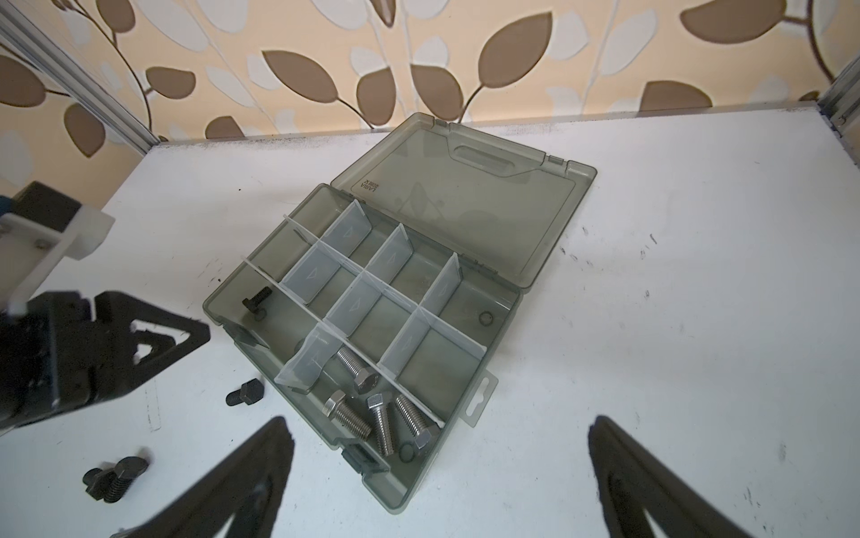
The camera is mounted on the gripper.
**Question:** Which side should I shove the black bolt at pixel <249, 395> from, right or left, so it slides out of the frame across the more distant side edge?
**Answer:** left

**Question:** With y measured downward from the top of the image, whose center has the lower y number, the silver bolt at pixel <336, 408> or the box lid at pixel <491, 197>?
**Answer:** the box lid

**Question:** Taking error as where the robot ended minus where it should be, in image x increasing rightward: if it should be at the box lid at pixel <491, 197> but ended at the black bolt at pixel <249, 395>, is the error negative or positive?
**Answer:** negative

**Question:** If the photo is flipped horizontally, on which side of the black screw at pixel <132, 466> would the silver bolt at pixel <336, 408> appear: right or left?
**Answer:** left

